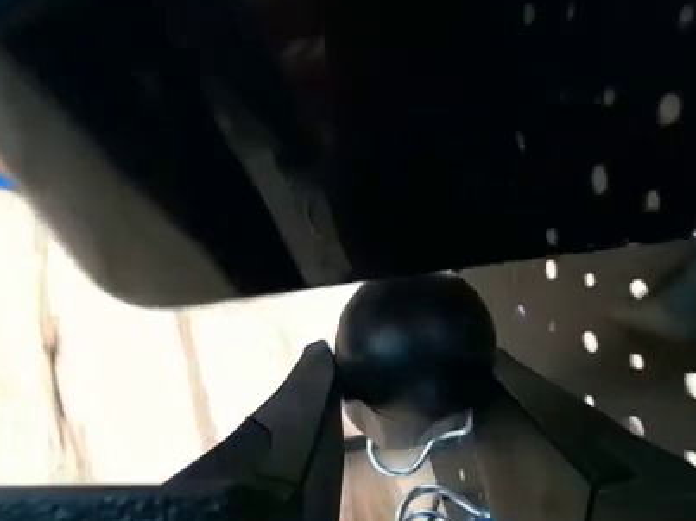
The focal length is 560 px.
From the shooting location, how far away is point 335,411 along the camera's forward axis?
84 mm

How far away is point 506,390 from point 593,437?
17mm

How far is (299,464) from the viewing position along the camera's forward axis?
62mm

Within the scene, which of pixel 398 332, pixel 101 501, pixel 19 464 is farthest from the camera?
pixel 19 464

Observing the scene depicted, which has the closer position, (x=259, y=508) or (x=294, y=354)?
(x=259, y=508)

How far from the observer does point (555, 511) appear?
0.067 meters

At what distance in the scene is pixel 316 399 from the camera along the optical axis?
0.262ft

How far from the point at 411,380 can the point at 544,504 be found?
30 mm

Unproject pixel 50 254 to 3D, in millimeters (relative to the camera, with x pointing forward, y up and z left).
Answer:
(374, 4, 197)

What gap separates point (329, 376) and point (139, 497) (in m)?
0.055

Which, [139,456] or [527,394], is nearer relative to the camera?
[527,394]

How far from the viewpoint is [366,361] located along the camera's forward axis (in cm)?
9.5

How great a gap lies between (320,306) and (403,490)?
0.127 m

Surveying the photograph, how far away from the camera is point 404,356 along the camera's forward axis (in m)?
0.093

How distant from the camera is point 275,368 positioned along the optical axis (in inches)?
13.39

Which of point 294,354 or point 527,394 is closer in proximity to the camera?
point 527,394

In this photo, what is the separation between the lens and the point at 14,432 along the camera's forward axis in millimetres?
303

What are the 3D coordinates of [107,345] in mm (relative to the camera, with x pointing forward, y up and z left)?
(339, -52, 145)

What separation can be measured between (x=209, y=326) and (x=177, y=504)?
32.7 centimetres

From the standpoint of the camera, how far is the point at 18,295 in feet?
1.159

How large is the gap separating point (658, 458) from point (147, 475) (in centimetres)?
28.9

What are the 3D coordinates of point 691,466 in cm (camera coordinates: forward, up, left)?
(6.1, -2.3, -3.9)

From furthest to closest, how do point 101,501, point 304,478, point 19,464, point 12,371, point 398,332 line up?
point 12,371, point 19,464, point 398,332, point 304,478, point 101,501
